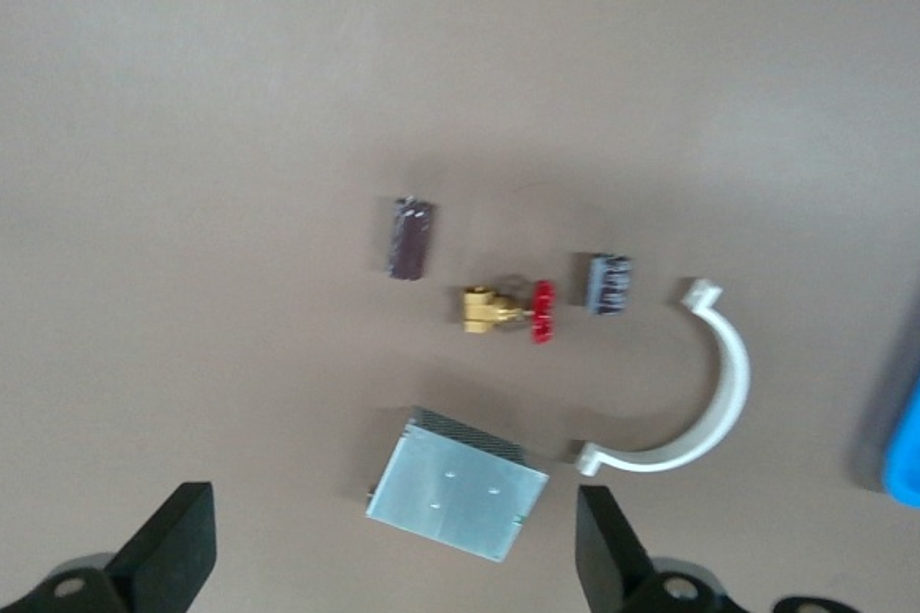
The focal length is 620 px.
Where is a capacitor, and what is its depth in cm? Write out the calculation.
Position in the image: (412, 239)
Edge pixels: (402, 280), (416, 197)
Apparent size = √((416 - 402)² + (280 - 197)²) = 84 px
Physical size ≈ 6.7 cm
Distance = focal length · physical size / apparent size = 620 · 6.7 / 84 = 49.5 cm
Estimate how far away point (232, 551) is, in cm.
58.7
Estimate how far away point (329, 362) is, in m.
0.539
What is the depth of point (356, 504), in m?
0.576
